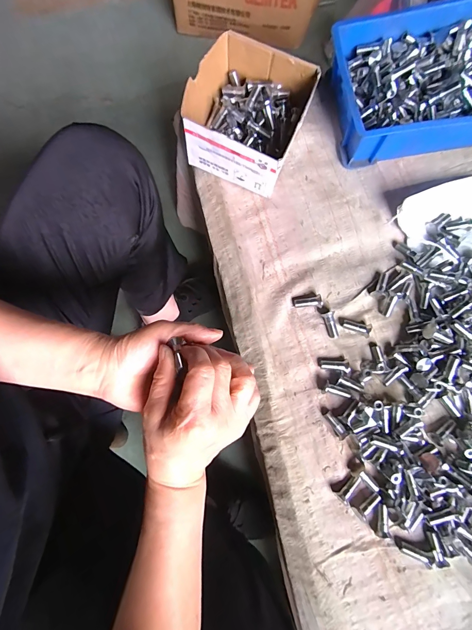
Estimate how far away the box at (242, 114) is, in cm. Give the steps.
Opposite edges: (268, 46), (213, 175)
Real size: about 19.1 cm
Apparent size = sqrt((268 - 213)^2 + (175 - 46)^2) = 140 px
Focal length: about 310 px
Depth = focal length * real size / apparent size = 310 * 19.1 / 140 = 42.3 cm
